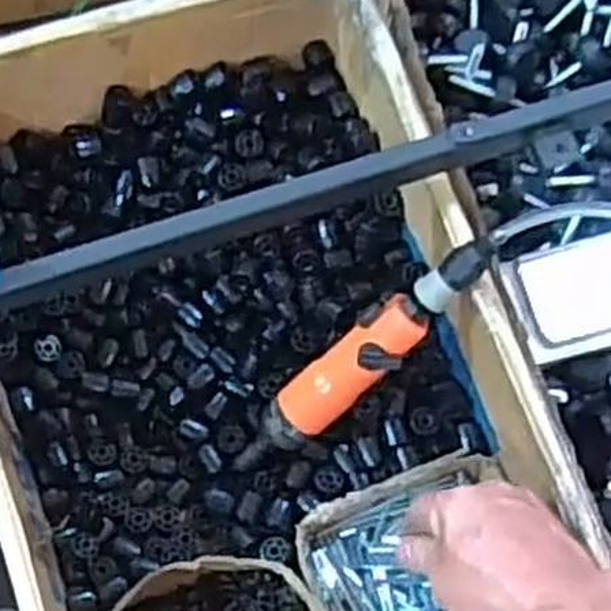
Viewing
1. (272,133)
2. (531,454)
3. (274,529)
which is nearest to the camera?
(531,454)

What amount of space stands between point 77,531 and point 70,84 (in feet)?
1.105

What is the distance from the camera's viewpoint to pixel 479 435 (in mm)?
750

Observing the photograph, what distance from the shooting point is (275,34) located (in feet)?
2.770

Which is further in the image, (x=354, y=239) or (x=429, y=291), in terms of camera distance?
(x=354, y=239)

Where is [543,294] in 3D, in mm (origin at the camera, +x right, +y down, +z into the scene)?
(177, -5, 801)

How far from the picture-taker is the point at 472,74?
0.857m

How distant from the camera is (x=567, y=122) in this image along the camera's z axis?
70.9cm

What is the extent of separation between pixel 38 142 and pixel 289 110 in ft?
0.646

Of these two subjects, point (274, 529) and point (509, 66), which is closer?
point (274, 529)

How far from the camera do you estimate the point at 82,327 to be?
78.3 cm

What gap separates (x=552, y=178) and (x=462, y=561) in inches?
13.94

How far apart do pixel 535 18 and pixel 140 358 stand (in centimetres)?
42.1

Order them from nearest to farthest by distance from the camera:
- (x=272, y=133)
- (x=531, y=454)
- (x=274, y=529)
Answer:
(x=531, y=454) → (x=274, y=529) → (x=272, y=133)

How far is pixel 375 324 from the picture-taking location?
0.697m

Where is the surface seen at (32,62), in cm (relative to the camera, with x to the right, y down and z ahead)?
(-20.0, -17.5, 75.2)

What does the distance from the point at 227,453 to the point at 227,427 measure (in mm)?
21

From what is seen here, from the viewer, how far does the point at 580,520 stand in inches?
24.86

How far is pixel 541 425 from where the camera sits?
651 mm

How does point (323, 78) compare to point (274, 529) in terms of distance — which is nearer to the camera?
point (274, 529)

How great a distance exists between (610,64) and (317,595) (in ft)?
1.592

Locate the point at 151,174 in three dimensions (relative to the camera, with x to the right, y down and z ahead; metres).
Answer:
(-0.121, -0.101, 0.806)

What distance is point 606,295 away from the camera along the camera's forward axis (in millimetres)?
793
